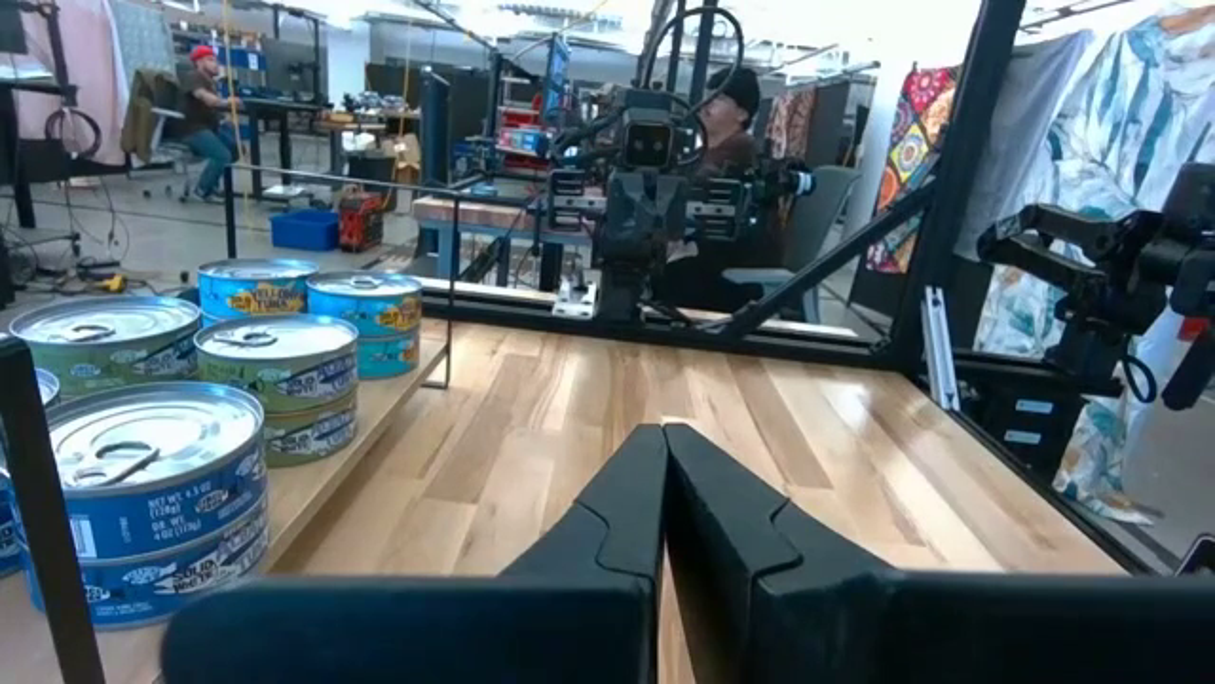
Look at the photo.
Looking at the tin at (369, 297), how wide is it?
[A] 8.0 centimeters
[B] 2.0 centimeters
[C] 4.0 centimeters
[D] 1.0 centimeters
A
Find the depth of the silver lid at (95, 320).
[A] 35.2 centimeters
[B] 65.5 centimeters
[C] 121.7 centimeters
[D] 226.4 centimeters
A
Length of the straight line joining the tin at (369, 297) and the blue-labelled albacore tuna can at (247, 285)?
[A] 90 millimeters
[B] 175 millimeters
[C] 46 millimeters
A
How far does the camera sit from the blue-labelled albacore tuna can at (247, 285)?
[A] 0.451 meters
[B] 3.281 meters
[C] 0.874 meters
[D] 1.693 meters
A
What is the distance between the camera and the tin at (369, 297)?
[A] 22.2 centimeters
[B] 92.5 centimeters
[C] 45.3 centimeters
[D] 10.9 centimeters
C
